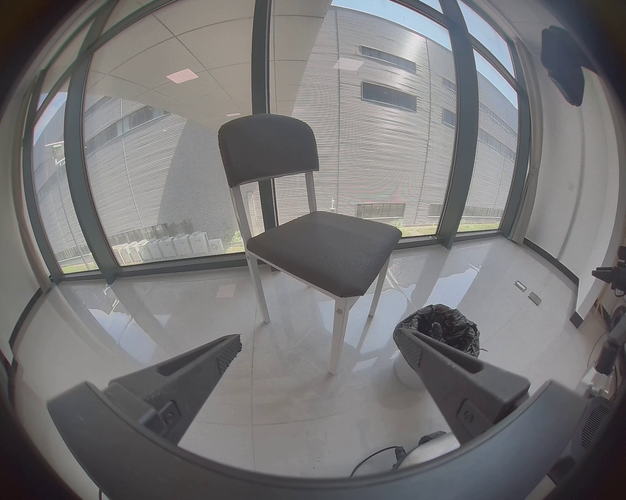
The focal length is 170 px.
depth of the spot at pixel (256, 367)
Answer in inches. About 21.1 in
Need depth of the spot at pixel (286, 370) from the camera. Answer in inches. About 21.0 in
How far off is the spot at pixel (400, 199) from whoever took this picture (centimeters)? About 113.9 cm
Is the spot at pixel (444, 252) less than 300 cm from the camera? Yes
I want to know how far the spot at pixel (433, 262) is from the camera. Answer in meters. About 1.099 m
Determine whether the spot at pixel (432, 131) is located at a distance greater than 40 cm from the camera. Yes
